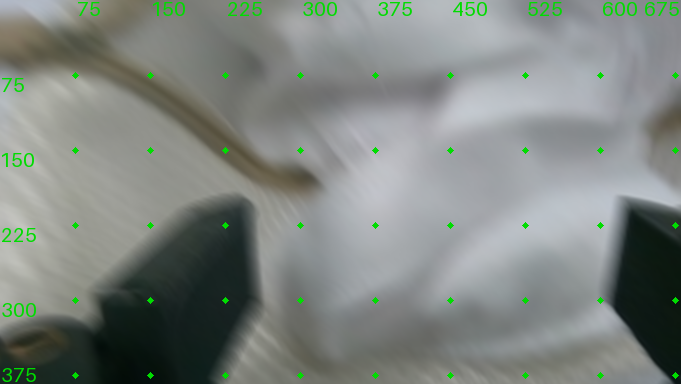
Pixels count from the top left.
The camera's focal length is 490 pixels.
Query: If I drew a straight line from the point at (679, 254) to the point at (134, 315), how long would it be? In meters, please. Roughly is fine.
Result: 0.08 m
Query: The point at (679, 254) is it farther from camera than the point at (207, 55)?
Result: no
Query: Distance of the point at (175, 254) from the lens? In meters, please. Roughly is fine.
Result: 0.07 m
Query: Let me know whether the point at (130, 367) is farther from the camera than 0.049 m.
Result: yes
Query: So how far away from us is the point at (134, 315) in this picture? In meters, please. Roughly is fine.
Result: 0.06 m
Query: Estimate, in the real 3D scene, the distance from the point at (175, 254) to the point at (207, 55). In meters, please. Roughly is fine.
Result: 0.14 m
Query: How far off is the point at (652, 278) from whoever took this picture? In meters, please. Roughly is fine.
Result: 0.08 m
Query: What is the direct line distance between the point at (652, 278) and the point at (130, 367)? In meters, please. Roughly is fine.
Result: 0.08 m
